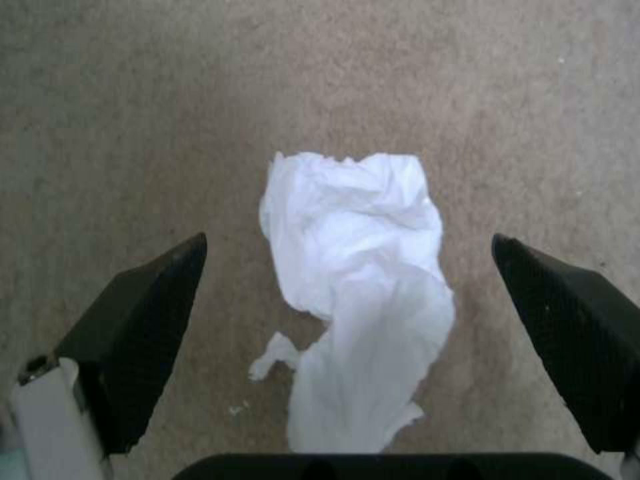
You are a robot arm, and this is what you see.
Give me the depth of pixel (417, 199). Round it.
~0.15 metres
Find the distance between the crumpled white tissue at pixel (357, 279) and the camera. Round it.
~0.12 metres
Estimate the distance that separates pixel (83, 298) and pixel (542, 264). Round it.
~0.17 metres
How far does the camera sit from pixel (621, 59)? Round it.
~0.20 metres
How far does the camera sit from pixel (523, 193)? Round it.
~0.17 metres
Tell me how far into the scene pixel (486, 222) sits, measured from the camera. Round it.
~0.17 metres
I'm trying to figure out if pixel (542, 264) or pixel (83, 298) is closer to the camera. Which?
pixel (542, 264)
